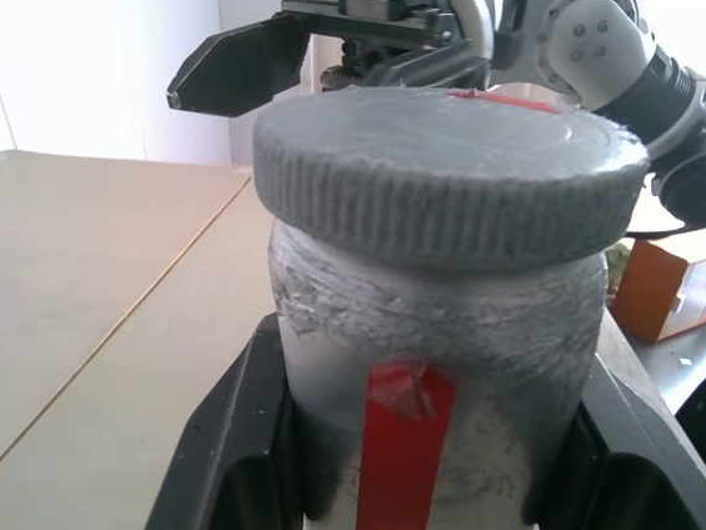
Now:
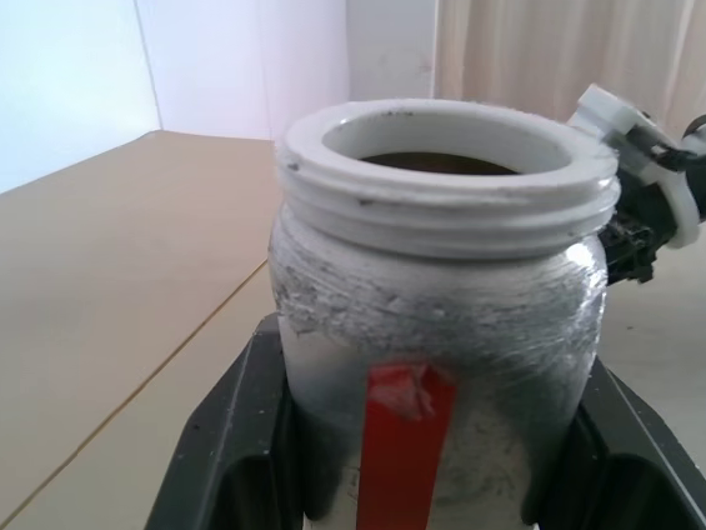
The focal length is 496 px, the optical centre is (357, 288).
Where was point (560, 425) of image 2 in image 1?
on the gripper
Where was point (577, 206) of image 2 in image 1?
moved
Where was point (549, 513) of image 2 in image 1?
on the gripper
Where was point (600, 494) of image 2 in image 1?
on the gripper
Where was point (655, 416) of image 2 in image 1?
on the gripper
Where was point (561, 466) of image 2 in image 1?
on the gripper
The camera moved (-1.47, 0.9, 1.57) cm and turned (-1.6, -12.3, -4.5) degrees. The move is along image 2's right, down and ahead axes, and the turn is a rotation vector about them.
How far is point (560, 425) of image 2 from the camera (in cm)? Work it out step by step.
Match in image 1: it moves with the camera, so can't triangulate
Estimated depth ≈ 6.3 cm
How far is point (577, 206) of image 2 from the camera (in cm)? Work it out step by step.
Match in image 1: it moved, so can't triangulate
Estimated depth ≈ 5.4 cm
